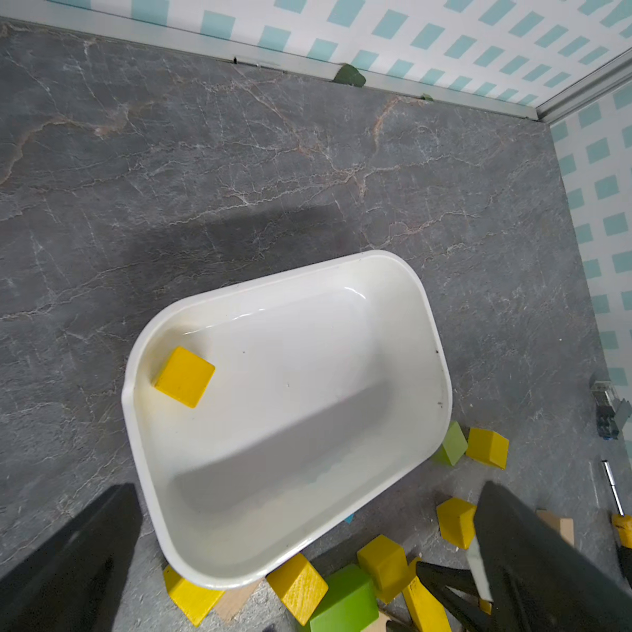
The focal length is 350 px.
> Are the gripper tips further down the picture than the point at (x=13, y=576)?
No.
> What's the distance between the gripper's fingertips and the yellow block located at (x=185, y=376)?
The gap between the jaw tips and the yellow block located at (x=185, y=376) is about 16.3cm.
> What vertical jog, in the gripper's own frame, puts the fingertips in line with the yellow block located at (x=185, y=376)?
The TCP, moving up or down in gripper coordinates to center on the yellow block located at (x=185, y=376), needs to go 5.8cm down.
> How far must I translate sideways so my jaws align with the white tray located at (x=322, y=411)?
Lining my fingers up with the white tray located at (x=322, y=411) takes a sideways move of 1.7cm right.
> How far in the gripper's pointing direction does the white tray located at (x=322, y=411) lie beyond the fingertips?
For the fingertips to be even with the white tray located at (x=322, y=411), the arm must advance 17.8cm.
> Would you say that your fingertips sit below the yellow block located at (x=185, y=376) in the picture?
Yes.
